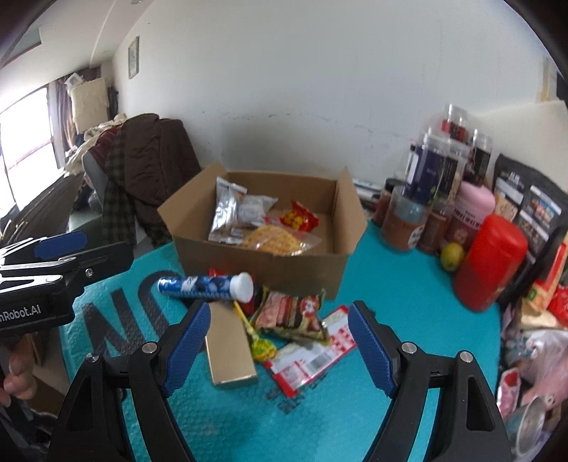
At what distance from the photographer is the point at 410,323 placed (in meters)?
0.260

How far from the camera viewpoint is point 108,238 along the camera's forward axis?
1.921 ft

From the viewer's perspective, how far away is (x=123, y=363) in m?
0.061

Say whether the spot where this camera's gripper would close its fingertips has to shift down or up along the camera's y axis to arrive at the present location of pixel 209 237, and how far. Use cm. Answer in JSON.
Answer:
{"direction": "up", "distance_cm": 4.5}

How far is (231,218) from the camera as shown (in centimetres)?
37.0

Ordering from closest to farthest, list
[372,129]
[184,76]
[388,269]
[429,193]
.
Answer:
[429,193]
[388,269]
[372,129]
[184,76]

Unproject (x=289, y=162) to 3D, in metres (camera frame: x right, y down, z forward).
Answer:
(0.033, -0.272, 0.707)

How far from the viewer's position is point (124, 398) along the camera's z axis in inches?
6.23

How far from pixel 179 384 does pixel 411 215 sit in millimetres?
386

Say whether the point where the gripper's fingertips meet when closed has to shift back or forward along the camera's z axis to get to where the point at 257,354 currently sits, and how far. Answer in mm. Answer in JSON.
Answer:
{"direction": "forward", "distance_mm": 79}

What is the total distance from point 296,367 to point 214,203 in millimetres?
320

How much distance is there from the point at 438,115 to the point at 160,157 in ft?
2.955

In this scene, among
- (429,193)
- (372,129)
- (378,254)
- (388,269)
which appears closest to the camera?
(429,193)

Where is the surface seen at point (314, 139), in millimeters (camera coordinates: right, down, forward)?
(104, -313, 606)

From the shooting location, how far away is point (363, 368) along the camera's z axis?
8.49 inches

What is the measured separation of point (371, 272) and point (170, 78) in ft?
4.553

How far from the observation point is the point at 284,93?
578 mm

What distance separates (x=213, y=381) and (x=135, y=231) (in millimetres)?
711

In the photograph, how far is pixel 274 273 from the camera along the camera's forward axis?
26.8cm

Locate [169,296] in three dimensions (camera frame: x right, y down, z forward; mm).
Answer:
(-166, 80, 292)

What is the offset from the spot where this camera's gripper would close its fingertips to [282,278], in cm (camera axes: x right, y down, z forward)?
(0.1, 0.8, 14.4)

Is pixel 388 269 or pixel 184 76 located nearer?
pixel 388 269

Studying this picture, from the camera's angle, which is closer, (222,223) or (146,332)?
(146,332)

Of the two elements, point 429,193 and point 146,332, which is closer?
point 146,332

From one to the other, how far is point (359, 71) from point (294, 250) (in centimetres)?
49.4

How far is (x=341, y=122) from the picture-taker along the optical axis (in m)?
0.524

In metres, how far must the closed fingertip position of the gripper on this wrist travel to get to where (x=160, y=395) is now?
0.090
